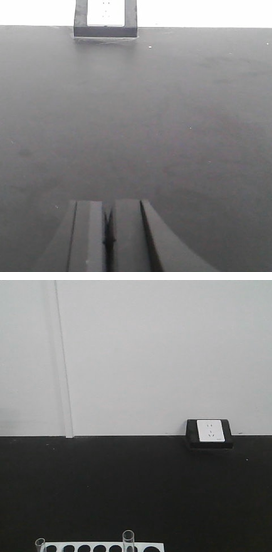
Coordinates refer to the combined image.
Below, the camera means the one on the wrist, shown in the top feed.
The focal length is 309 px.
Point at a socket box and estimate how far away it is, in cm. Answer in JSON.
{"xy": [105, 17], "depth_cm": 71.5}
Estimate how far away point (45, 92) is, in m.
0.494
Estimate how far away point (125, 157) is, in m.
0.359
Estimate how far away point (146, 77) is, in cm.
54.4
